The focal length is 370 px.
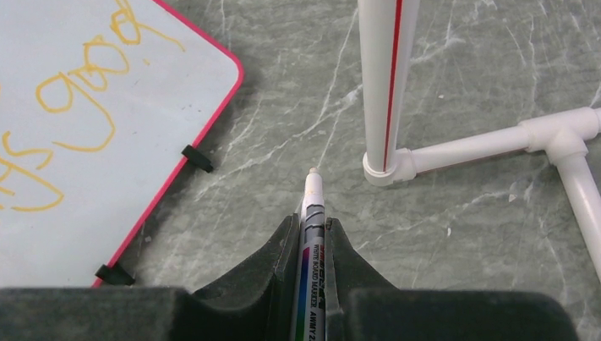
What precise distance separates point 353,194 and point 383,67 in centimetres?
23.1

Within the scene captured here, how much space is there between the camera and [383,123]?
0.237m

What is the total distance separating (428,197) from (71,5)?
0.415 meters

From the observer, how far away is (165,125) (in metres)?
0.409

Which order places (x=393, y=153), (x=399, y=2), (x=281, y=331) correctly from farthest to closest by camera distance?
(x=393, y=153)
(x=399, y=2)
(x=281, y=331)

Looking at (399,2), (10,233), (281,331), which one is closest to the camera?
(281,331)

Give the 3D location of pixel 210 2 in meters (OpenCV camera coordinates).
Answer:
(-0.122, -0.227, 0.512)

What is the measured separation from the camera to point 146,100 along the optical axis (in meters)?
0.405

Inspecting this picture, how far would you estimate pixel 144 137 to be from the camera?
0.403 meters

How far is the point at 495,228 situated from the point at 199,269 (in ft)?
1.028

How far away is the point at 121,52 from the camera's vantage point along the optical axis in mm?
399

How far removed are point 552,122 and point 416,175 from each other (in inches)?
5.61

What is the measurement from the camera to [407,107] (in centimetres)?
41.2

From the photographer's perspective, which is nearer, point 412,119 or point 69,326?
point 69,326

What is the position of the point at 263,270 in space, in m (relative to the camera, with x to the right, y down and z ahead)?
(-0.009, 0.025, 0.091)

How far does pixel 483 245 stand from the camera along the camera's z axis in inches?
13.88

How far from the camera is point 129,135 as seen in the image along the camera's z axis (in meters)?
0.400

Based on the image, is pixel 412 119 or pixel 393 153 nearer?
pixel 393 153

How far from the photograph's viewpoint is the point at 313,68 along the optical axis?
1.478 feet

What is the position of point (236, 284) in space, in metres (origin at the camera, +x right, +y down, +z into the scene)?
(-0.014, 0.025, 0.082)

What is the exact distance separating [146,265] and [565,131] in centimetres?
45.8

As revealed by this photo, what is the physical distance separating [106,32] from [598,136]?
52.5 cm

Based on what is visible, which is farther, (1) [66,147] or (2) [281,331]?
(1) [66,147]
